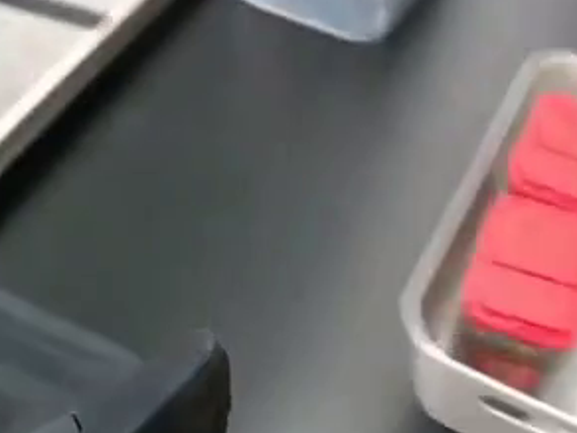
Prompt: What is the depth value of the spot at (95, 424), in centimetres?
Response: 7.3

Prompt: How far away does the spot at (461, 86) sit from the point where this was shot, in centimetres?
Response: 44.4

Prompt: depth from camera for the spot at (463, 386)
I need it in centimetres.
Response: 24.3

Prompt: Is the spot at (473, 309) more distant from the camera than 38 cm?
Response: no

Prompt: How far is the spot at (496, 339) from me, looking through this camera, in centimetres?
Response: 24.7

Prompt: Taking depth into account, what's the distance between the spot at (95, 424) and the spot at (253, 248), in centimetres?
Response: 29.9

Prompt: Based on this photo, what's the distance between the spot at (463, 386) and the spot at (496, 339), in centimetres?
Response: 2.3

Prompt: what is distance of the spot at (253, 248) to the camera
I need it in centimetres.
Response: 37.2

